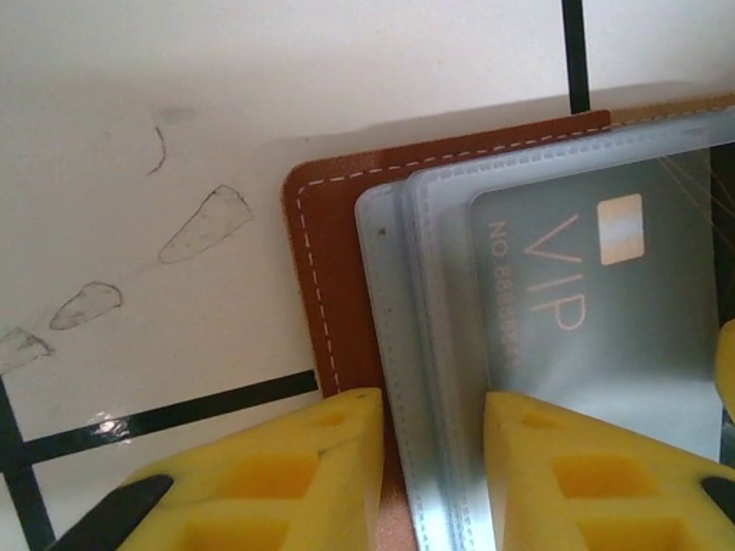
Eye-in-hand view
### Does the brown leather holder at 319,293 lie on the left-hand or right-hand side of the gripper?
left

